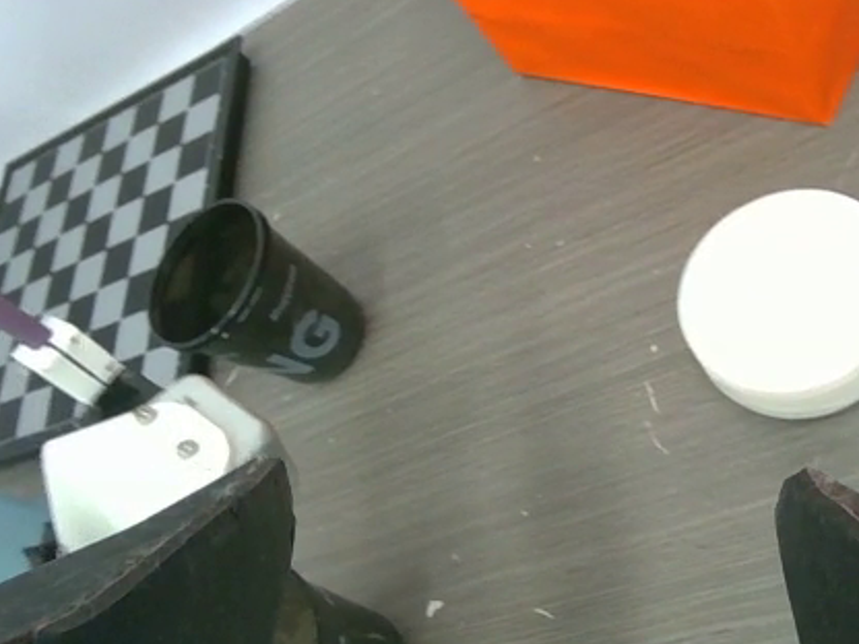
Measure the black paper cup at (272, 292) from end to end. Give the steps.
Physical size ≈ 11.7 cm
Edge pixels: (162, 263), (364, 316)
Apparent size = √((364 - 162)² + (316 - 263)²) = 209 px
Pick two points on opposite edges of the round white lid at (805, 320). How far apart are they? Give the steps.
Physical size ≈ 9.6 cm
Edge pixels: (748, 205), (847, 405)
Apparent size = √((847 - 748)² + (405 - 205)²) = 223 px
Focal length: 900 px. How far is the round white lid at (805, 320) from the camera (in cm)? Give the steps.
Distance = focal length × physical size / apparent size = 900 × 9.6 / 223 = 38.7 cm
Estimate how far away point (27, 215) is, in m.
0.785
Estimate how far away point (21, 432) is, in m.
0.668
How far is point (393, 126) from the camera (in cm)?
59.9
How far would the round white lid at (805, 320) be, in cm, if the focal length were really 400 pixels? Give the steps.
Distance = focal length × physical size / apparent size = 400 × 9.6 / 223 = 17.2 cm
